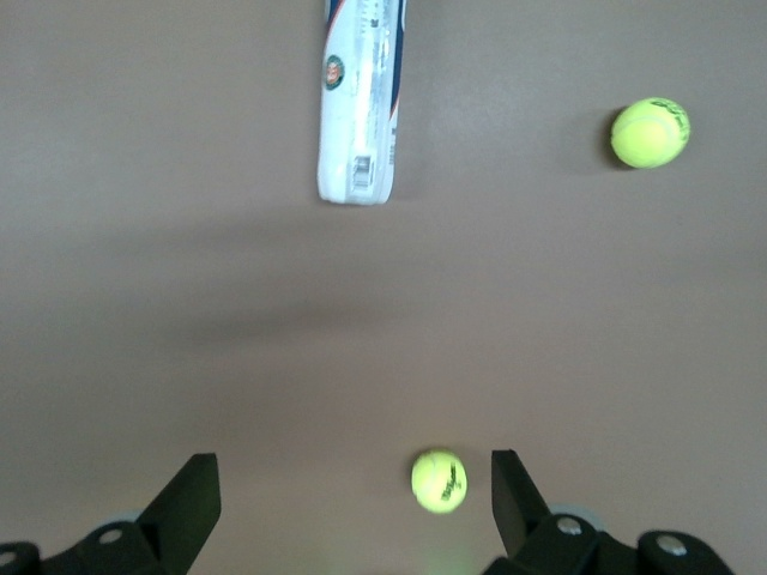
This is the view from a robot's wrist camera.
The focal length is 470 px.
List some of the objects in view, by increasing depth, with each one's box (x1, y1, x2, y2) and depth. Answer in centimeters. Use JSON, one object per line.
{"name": "yellow tennis ball", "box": [611, 97, 690, 168], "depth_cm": 43.6}
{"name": "yellow tennis ball", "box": [411, 449, 467, 514], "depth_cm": 54.5}

